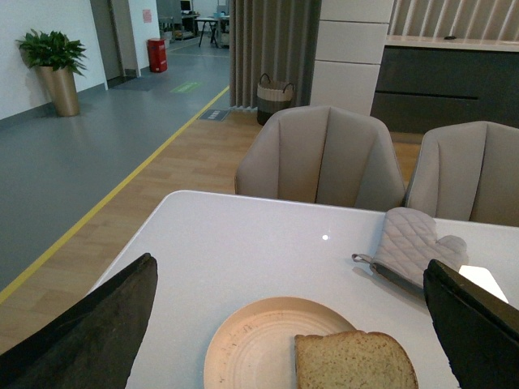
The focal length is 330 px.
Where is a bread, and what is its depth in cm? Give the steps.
Pixel: (356, 360)
Edges: (295, 359), (409, 359)
Apparent size = 409 - 295 = 114 px
Physical size ≈ 14.0 cm
Distance = focal length · physical size / apparent size = 330 · 14.0 / 114 = 40.5 cm
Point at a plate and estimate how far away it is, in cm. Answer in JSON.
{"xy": [244, 341], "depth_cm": 45.5}
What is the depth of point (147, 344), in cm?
46.1
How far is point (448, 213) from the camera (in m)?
0.83
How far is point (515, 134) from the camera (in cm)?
76.3
